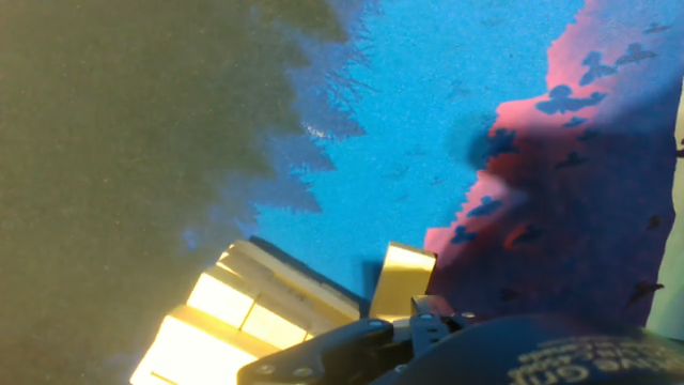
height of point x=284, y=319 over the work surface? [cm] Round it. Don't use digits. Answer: seven centimetres
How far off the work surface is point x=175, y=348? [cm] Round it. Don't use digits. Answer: eight centimetres
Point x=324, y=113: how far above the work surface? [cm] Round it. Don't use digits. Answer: zero centimetres
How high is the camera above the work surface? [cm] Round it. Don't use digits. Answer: twenty-six centimetres
